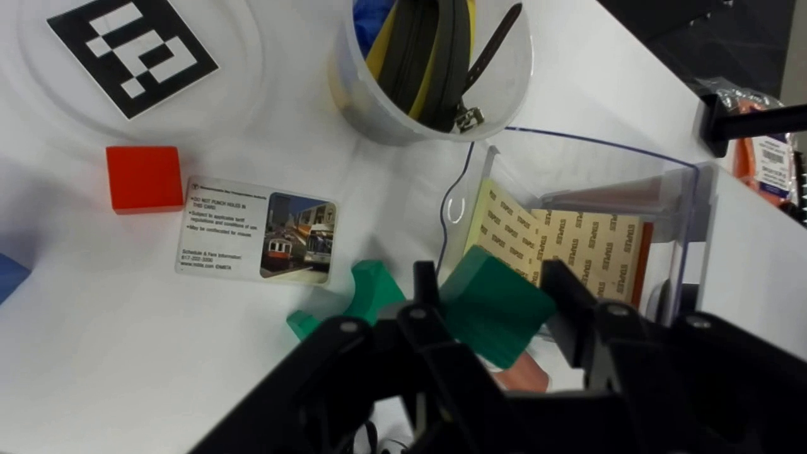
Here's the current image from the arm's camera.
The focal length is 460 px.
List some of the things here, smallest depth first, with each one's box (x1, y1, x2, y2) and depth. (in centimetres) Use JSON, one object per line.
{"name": "blue block", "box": [0, 254, 30, 303], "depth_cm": 19.5}
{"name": "orange block", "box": [106, 146, 183, 214], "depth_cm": 21.6}
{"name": "clear plastic lid", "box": [1, 0, 272, 154], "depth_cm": 22.2}
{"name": "black white fiducial marker", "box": [47, 0, 219, 120], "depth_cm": 24.1}
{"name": "black leather strap", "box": [463, 3, 523, 93], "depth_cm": 26.6}
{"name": "clear plastic cup", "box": [328, 0, 533, 146], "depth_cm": 27.4}
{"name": "orange packaged item", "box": [492, 351, 550, 393], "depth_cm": 32.2}
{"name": "clear plastic bin", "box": [439, 128, 699, 323], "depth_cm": 37.3}
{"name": "orange packaged item", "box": [733, 98, 794, 206], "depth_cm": 51.9}

